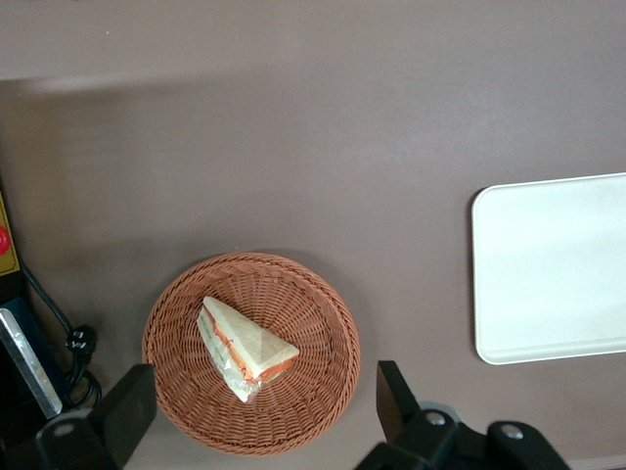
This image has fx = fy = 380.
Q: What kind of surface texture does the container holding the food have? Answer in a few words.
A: A woven, wicker-like texture
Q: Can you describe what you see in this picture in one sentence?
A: A wrapped sandwich half sits in a brown basket on a greyish surface, with a white tray to the right, a black cable and a device with a red button at the left, and black gripper parts along the bottom edge.
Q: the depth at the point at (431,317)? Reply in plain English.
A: The point at (431,317) has a depth from the camera of 0.555m.
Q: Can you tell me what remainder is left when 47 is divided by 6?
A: The remainder is 5, since 6 times 7 is 42 and 47 minus 42 is 5.
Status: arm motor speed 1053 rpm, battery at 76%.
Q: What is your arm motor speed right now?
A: My arm motor speed is 1053 rpm.
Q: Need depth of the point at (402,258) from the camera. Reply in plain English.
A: From where the picture was taken, the point at (402,258) is about 0.540m away.
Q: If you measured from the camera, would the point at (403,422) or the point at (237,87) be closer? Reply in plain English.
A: Of the point at (403,422) and the point at (237,87), the camera is closer to the point at (403,422).
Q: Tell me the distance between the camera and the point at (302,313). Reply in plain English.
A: The camera depth at the point at (302,313) is 0.540m.
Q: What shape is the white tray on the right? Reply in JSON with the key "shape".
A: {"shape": "rectangle with rounded corners"}
